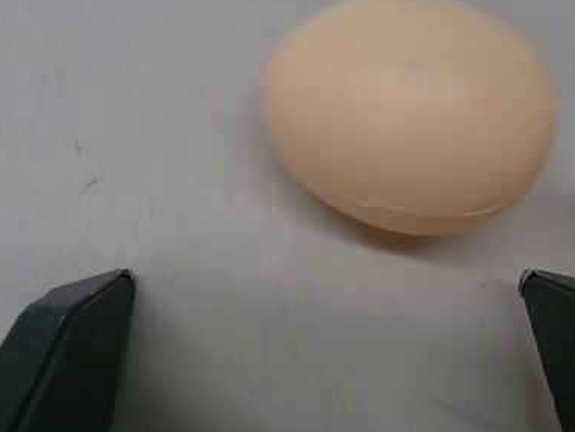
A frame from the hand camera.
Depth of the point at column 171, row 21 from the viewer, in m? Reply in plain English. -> The point at column 171, row 21 is at a depth of 0.134 meters.
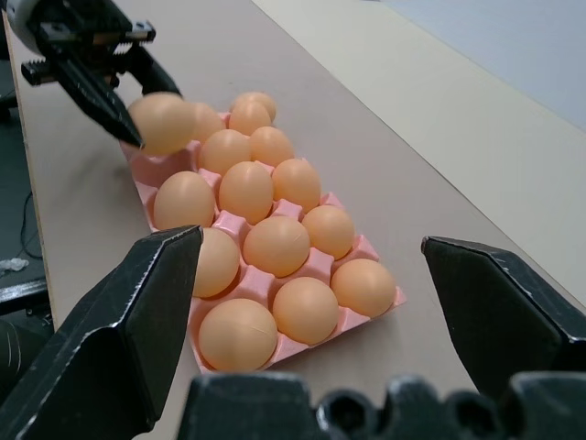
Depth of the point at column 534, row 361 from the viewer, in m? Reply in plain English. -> The point at column 534, row 361 is at a depth of 0.062 meters.
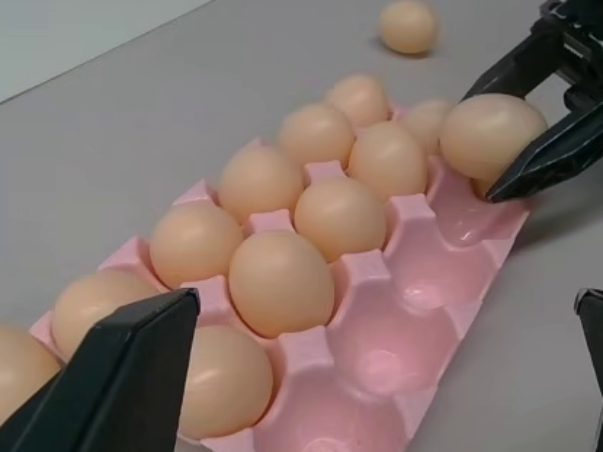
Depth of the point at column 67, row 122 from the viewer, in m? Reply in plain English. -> The point at column 67, row 122 is at a depth of 0.354 meters.
